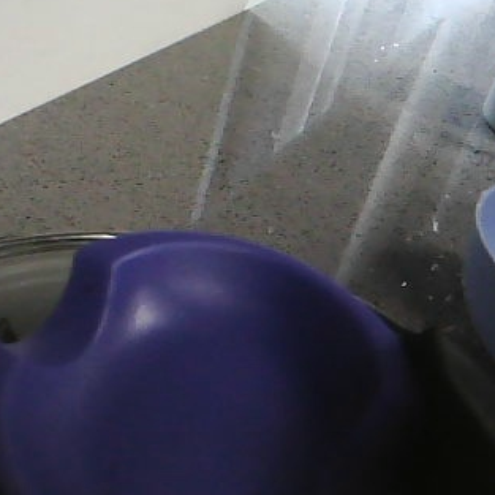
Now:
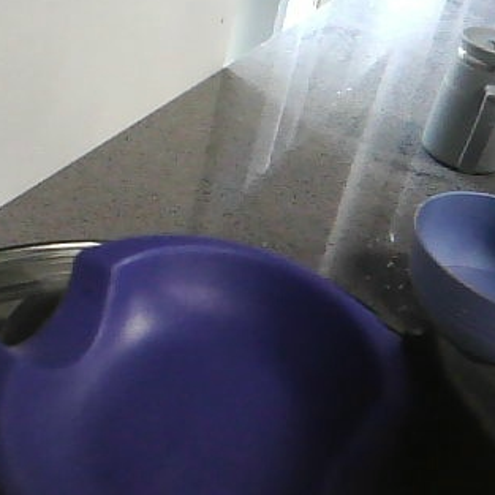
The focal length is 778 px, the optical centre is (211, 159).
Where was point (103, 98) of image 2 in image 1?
[80, 29]
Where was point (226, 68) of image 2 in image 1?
[249, 11]
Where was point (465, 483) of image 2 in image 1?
on the gripper
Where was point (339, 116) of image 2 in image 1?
[381, 75]
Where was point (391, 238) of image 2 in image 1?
[434, 229]
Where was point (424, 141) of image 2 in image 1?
[486, 111]
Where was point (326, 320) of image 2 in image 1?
on the gripper
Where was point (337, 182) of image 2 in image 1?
[373, 156]
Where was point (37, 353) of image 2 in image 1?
on the gripper
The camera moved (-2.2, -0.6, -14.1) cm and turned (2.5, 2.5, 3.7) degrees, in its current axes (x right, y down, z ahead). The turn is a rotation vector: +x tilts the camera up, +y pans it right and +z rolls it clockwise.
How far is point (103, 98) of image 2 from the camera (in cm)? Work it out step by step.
Match in image 1: (80, 29)
Lens distortion: small
Corrected for the turn = (80, 29) rotated by (-2.5, -2.5, -3.7) degrees = (39, 73)
Parallax in x = 39 - 103 = -64 px
Pixels from centre = 39 - 211 = -172 px
Depth = (focal length * move right - pixels from centre * move ahead) / parallax = (778 * (-2.2) - (-172) * (-14.1)) / (-64) = (-1711.6 - 2425.2) / (-64) = -4136.8 / (-64) = 64.6 cm
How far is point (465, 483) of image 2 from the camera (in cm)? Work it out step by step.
Match in image 1: it moves with the camera, so can't triangulate
Estimated depth ≈ 7.9 cm
